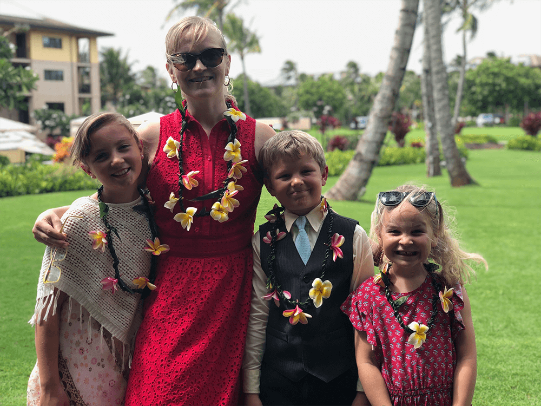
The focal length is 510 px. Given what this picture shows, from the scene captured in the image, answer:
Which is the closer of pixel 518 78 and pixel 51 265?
pixel 51 265

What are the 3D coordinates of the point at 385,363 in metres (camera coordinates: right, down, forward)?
(0.47, 0.66, 2.09)

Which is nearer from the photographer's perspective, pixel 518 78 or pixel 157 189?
pixel 157 189

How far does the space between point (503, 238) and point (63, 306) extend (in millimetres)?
7717

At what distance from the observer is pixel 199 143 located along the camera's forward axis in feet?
7.92

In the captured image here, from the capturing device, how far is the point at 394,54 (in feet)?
32.1

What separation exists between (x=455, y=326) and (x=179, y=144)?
145cm

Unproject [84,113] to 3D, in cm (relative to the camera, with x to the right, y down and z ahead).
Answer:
(-1276, -609, 3491)

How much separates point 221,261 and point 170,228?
286 mm

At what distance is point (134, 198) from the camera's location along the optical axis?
7.84ft

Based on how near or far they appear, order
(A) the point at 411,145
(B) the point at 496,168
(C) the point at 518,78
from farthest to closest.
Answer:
(C) the point at 518,78 > (A) the point at 411,145 > (B) the point at 496,168

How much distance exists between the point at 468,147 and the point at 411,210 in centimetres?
3082

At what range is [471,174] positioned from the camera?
17578 mm

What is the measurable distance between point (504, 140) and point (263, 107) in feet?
84.6

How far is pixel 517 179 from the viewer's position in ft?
52.8

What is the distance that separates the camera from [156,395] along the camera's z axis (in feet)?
6.86

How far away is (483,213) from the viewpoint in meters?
10.4

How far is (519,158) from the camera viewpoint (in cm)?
2367

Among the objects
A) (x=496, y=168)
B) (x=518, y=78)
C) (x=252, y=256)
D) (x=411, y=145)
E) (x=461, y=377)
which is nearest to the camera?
(x=461, y=377)

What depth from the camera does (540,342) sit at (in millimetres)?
4543

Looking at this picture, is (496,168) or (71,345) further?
(496,168)

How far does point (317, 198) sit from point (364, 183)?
27.8ft

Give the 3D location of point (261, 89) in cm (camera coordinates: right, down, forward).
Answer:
(-96, -1217, 5475)
